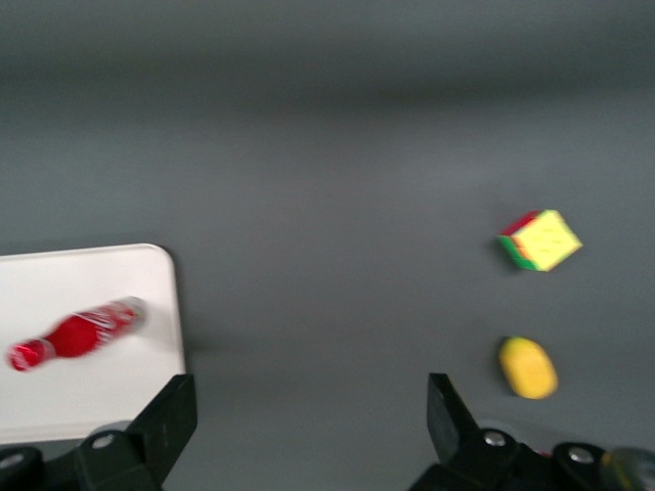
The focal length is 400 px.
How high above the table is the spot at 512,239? It's 2.8 cm up.
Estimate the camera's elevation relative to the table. It's 53.4 cm up.
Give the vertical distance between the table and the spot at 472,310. It's 0.0 cm up.
